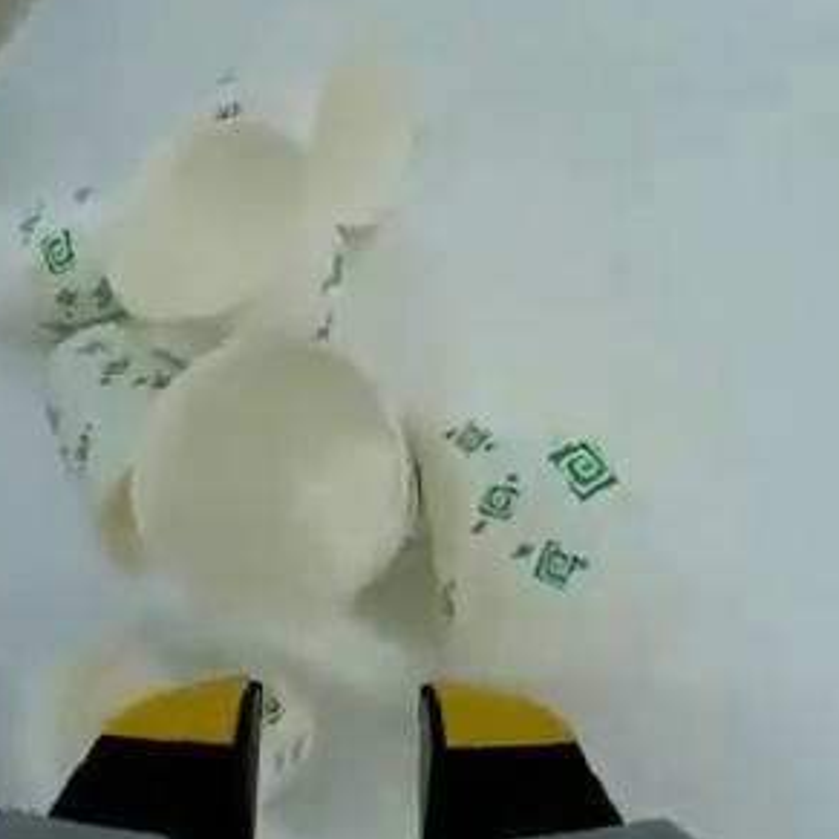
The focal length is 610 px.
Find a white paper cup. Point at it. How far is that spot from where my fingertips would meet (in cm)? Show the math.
Where the fingertips would meet: at (386, 638), depth ≈ 12.8 cm
White paper cup: at (269, 474), depth ≈ 15.7 cm
Forward = object depth - fingertip depth = 15.7 - 12.8 = 2.9 cm
Right of the fingertips ≈ -2.9 cm
Down from the fingertips ≈ -3.4 cm
Distance = √(forward² + right² + down²) = √(2.9² + (-2.9)² + (-3.4)²) = 5.3 cm
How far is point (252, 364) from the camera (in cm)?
15.7
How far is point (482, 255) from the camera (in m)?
0.229
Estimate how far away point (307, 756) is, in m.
0.197
